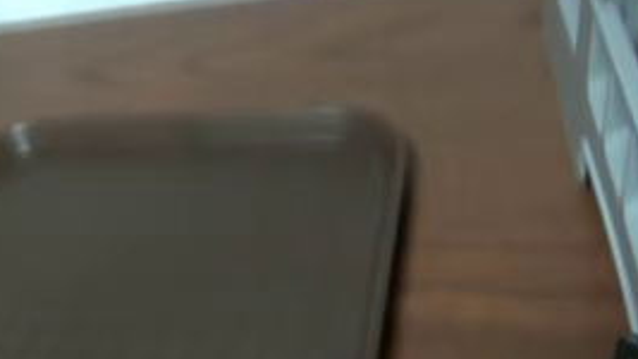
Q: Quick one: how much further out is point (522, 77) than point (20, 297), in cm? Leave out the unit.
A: 8.1
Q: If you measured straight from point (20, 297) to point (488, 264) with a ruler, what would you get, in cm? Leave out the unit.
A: 24.3
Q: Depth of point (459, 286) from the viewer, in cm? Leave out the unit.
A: 37.2
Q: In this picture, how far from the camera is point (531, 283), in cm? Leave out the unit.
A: 36.6
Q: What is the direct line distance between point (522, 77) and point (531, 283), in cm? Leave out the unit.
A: 16.7
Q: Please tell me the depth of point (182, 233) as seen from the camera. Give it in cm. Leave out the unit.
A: 42.8
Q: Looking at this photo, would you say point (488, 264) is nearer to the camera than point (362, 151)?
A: yes
